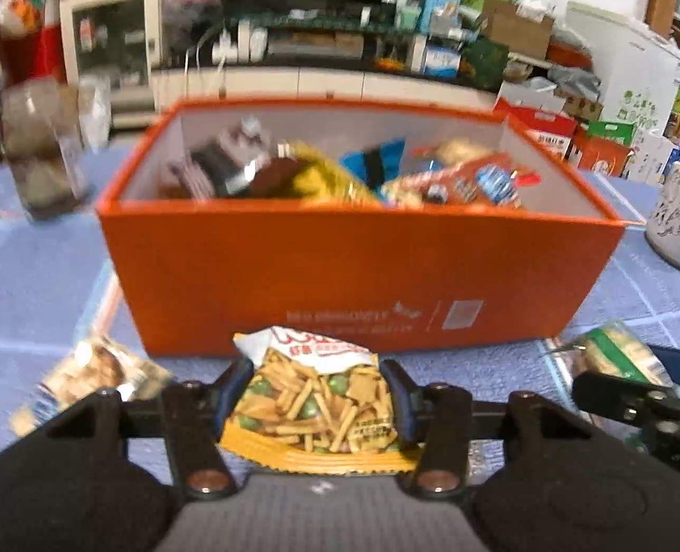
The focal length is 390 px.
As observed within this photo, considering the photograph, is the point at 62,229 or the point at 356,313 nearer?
the point at 356,313

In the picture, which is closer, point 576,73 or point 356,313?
point 356,313

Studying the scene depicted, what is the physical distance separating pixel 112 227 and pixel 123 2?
1634 millimetres

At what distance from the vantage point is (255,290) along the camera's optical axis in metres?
0.185

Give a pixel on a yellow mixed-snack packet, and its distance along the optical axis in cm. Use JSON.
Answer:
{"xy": [318, 411], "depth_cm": 12.4}

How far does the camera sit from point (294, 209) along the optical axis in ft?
0.519

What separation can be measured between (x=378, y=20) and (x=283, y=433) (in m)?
1.607

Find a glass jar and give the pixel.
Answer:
[42, 154]

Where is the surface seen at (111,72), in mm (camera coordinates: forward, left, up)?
(1321, 983, 886)

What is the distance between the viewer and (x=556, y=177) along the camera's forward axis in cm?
25.3

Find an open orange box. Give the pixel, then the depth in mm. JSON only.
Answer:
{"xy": [365, 269], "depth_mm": 184}

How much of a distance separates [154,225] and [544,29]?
5.944ft

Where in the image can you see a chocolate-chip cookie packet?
[92, 380]

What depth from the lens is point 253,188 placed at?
184mm

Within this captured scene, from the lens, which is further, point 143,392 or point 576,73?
point 576,73

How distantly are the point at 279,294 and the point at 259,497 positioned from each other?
0.137 metres

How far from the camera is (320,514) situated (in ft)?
0.172

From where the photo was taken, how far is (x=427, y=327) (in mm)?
221

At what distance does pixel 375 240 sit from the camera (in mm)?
173

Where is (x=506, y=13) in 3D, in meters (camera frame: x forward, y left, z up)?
(1.258, -0.708, 1.087)

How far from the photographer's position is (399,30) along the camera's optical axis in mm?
1287
